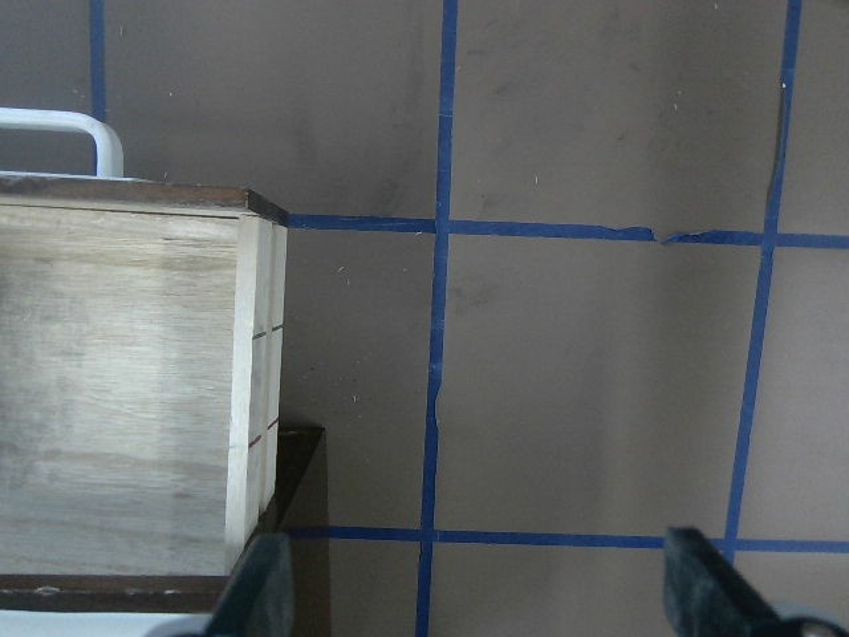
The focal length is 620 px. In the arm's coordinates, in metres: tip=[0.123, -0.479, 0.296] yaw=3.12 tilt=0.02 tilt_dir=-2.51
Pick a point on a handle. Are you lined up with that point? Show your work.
Handle: at (13, 118)
Where the gripper would land: (441, 360)
Offset right in the picture ≈ -0.204 m
Offset up in the picture ≈ 0.147 m
Picture right, in the arm's axes = (cos(yaw), sin(yaw)) = (cos(3.12), sin(3.12)) = (-1.000, 0.022)
Picture up, in the arm's axes = (-sin(yaw), cos(yaw)) = (-0.022, -1.000)
Move = offset right × picture right + offset up × picture up = -0.204 × (-1.000, 0.022) + 0.147 × (-0.022, -1.000) = (0.201, -0.151) m
Target = tip + move = (0.123, -0.479) + (0.201, -0.151) = (0.324, -0.630) m
Distance to move = √(0.201² + (-0.151)²) = 0.251 m
Lined up (within 0.02 m)? 0.251 ≥ 0.02, so no
